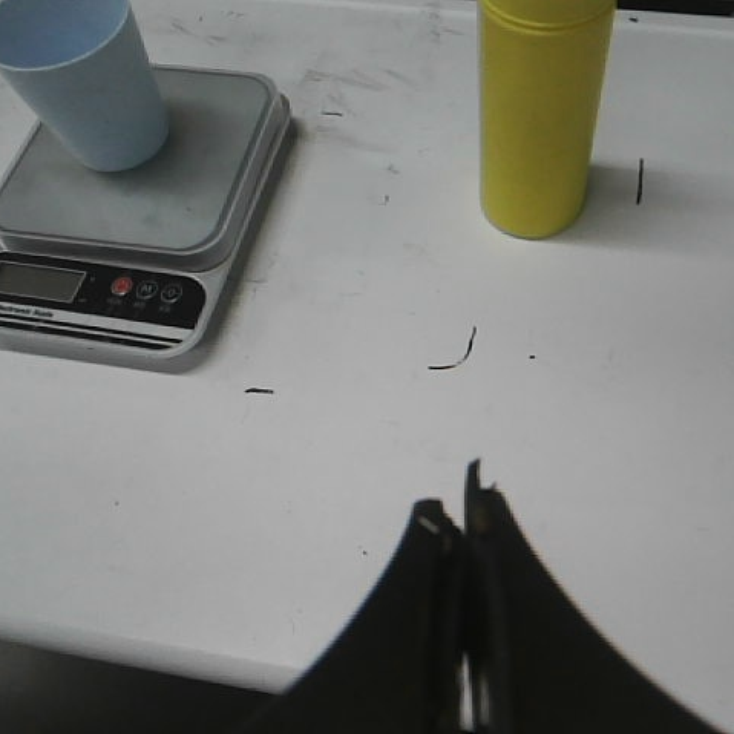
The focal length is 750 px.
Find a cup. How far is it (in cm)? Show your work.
Position in the image: (106, 127)
Endpoints: (24, 98), (145, 56)
Apparent size = sqrt((145 - 24)**2 + (98 - 56)**2) = 128 px
Physical size ~ 6.4 cm
Depth = focal length * physical size / apparent size = 750 * 6.4 / 128 = 37.5 cm
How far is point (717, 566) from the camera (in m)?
0.356
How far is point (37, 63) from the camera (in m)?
0.408
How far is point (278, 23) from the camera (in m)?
0.571
